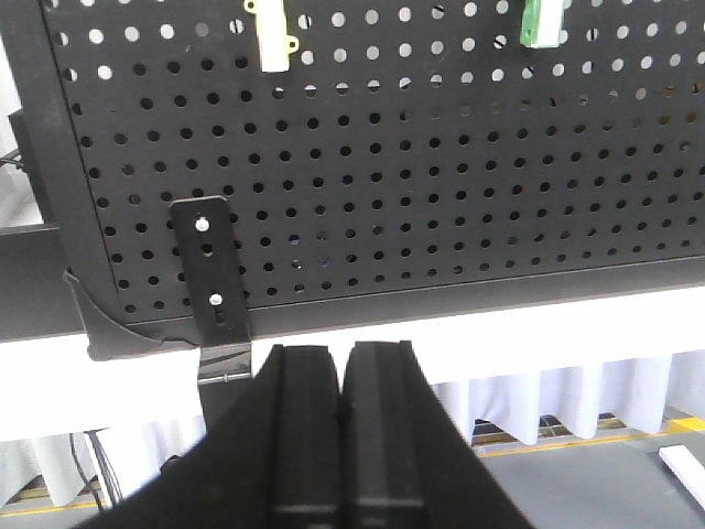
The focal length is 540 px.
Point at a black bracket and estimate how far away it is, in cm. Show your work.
Pixel: (214, 270)
Edges: (197, 198), (229, 379)
Size in the image = sqrt((229 - 197)**2 + (379 - 198)**2) = 184 px
True size ~ 10.1 cm
Depth = focal length * true size / size in the image = 540 * 10.1 / 184 = 29.6 cm
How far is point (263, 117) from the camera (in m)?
0.276
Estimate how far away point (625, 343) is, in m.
0.335
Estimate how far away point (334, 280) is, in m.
0.319
